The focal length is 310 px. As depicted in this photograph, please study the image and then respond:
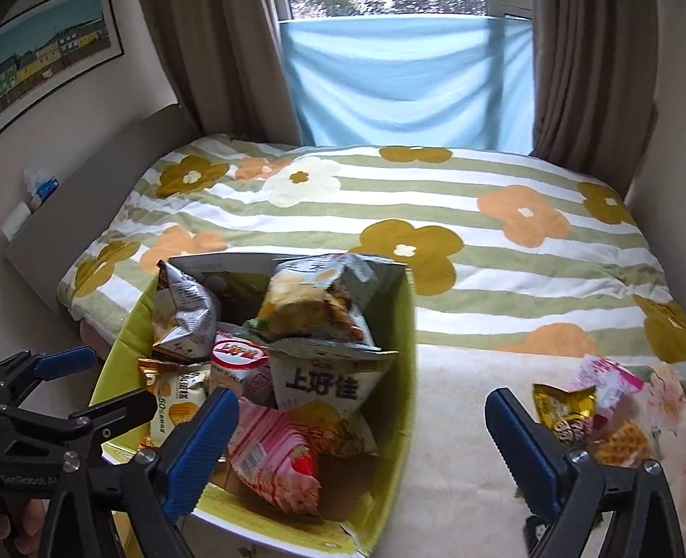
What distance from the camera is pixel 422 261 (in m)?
0.697

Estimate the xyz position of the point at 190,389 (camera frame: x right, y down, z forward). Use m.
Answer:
(-0.165, 0.113, 0.280)

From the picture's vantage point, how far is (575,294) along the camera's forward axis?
566 mm

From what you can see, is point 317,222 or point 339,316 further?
point 317,222

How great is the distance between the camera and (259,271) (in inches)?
13.37

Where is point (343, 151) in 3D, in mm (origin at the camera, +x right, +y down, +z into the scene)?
(-1, -494, 1103)

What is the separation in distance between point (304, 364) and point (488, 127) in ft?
4.521

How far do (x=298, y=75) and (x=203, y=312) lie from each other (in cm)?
133.9

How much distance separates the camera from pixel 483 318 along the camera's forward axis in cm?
56.9

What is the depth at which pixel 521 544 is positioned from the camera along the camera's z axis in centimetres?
17.3

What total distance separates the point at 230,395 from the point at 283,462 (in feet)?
0.415

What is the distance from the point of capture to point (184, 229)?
2.862 ft

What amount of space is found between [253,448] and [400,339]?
0.155 meters

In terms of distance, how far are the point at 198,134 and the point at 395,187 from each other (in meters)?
1.092

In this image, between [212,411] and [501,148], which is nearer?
[212,411]

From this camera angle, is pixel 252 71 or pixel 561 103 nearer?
pixel 561 103

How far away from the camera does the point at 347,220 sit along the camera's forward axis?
2.760 ft

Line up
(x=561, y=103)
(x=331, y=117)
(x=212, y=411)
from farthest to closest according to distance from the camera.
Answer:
(x=331, y=117) → (x=561, y=103) → (x=212, y=411)

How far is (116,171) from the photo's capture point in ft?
3.081

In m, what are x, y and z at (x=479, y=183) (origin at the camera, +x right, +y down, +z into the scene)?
(0.426, -0.313, 0.868)

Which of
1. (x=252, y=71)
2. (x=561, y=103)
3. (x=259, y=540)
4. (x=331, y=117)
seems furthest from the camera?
(x=331, y=117)

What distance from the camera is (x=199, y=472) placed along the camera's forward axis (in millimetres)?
72

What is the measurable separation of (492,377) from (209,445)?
0.325 m
